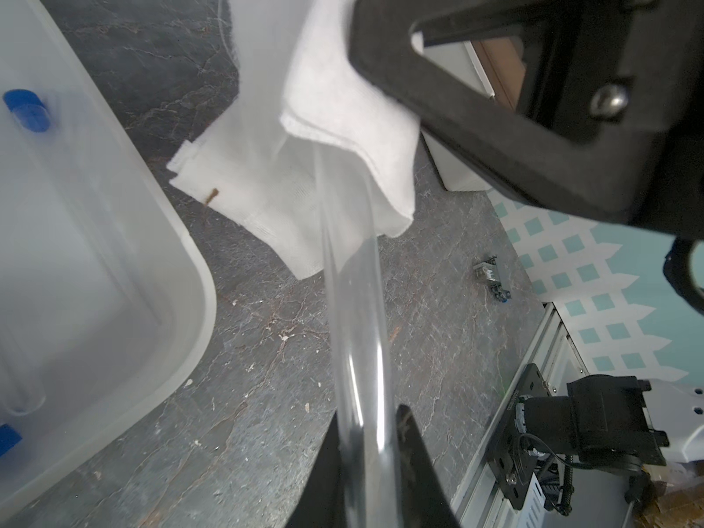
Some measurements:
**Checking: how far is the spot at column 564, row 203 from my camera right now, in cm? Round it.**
Maybe 7 cm.

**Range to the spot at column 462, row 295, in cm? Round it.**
Close to 42 cm.

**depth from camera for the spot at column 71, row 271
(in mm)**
Roughly 186 mm.

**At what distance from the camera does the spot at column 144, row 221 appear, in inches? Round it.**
The spot at column 144, row 221 sits about 7 in away.

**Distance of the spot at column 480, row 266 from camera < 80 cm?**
Yes

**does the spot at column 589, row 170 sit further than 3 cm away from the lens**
Yes

